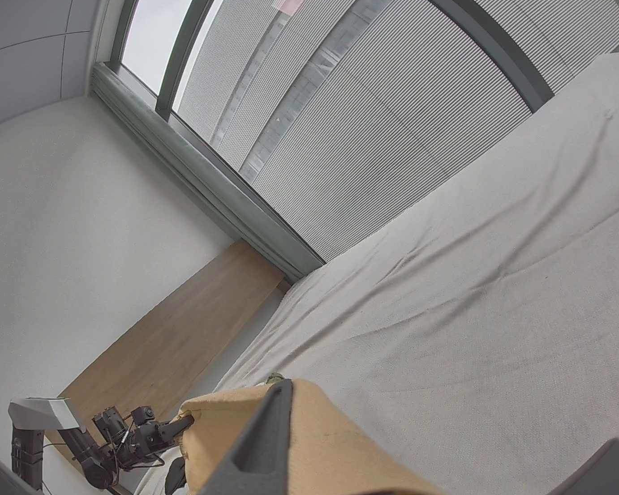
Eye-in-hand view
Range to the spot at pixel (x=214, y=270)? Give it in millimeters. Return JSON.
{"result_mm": 1257}

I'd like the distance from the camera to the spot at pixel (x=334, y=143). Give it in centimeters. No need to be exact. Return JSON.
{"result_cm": 112}

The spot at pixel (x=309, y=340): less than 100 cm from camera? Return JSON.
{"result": true}

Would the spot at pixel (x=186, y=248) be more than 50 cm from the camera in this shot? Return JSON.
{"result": true}

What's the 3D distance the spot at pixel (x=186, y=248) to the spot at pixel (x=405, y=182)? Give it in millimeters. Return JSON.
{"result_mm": 1271}

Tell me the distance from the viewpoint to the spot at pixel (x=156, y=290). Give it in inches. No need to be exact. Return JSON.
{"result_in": 42}

